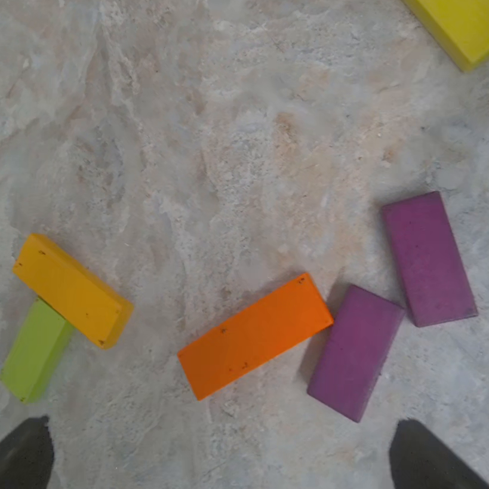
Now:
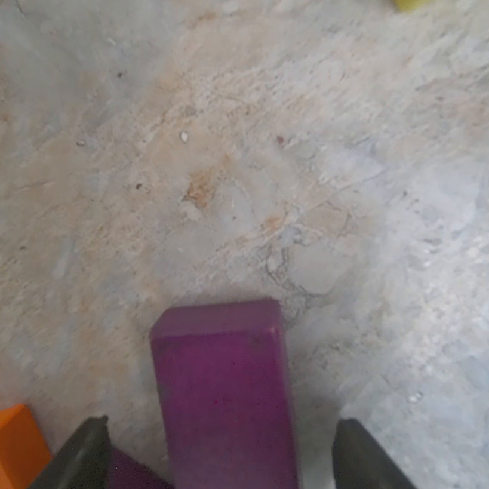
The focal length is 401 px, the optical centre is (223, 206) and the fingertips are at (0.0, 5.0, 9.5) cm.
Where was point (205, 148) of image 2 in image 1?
[389, 137]
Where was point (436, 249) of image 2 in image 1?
out of view
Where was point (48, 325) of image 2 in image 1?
[318, 230]
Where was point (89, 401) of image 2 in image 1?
[342, 265]
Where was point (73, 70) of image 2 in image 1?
[326, 118]
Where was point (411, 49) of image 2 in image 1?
[472, 85]
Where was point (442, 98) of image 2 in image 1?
out of view
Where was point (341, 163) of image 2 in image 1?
[452, 132]
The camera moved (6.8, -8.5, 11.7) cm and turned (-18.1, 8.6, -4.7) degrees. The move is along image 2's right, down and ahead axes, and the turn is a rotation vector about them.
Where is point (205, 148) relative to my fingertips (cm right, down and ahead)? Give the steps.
Match in image 1: (389, 137)
Lens distortion: small
Without the rotation = (389, 137) rotated by (18.1, -8.6, 4.7) degrees = (346, 15)
Parallax in x = 346 - 205 = 141 px
Pixels from centre = 346 - 223 = 123 px
Depth = (focal length * move right - pixels from centre * move ahead) / parallax = (401 * 6.8 - 123 * 11.7) / 141 = (2726.8 - 1439.1) / 141 = 1287.7 / 141 = 9.1 cm
Right of the camera = (x - centre x) * depth / focal length = (205 - 223) * 9.1 / 401 = -0.4 cm
Down from the camera = (y - centre y) * depth / focal length = (148 - 206) * 9.1 / 401 = -1.3 cm
From the fingertips = (right, down, depth) - fingertips = (-0.4, -1.3, 9.1) - (0.0, 5.0, 9.5) = (-0.4, -6.3, -0.4) cm
Between the fingers? no
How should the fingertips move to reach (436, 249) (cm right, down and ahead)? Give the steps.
Match in image 1: out of view, so can't triangulate
Depth by eye: about 8.6 cm
Right of the camera = (x - centre x) * depth / focal length = (436 - 223) * 8.6 / 401 = 4.6 cm
Down from the camera = (y - centre y) * depth / focal length = (249 - 206) * 8.6 / 401 = 0.9 cm
From the fingertips = (right, down, depth) - fingertips = (4.6, 0.9, 8.6) - (0.0, 5.0, 9.5) = (4.6, -4.1, -0.9) cm
Between the fingers? no
